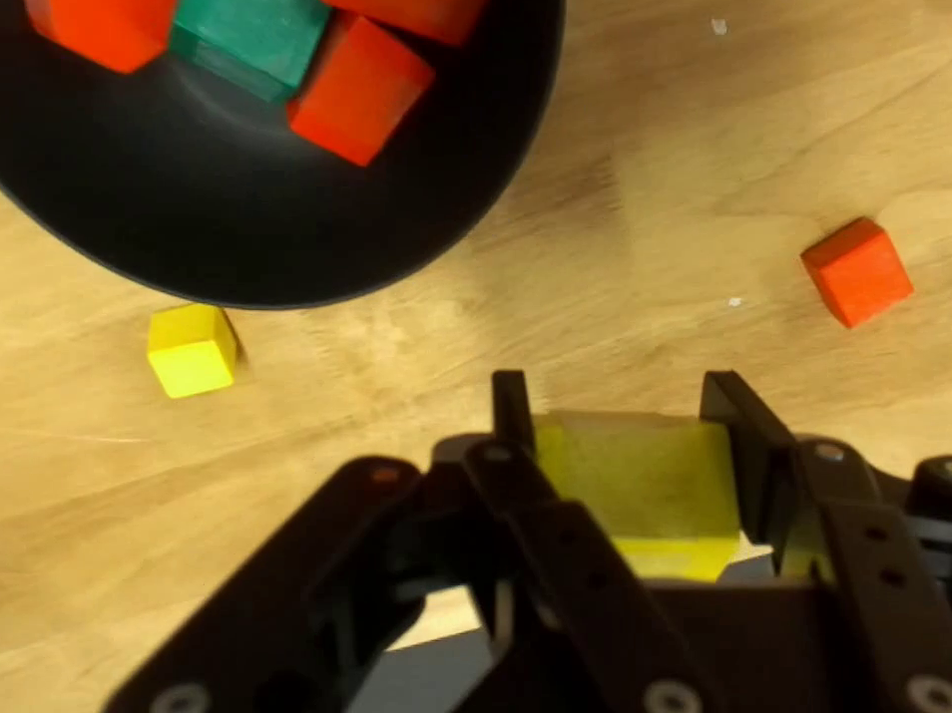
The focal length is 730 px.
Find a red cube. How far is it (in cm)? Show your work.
Position in the image: (369, 78)
Endpoints: (322, 146), (391, 36)
Apparent size = √((391 - 322)² + (146 - 36)²) = 130 px
Actual size ≈ 4.0 cm
Depth = focal length · actual size / apparent size = 730 · 4.0 / 130 = 22.5 cm
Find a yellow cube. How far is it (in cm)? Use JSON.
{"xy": [193, 345], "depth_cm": 28.3}
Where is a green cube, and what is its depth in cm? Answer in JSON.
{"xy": [245, 36], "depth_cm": 21.5}
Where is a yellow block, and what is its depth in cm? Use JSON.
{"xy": [640, 465], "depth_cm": 14.8}
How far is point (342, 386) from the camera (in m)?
0.317
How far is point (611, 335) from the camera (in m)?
0.310
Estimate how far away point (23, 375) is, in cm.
31.0
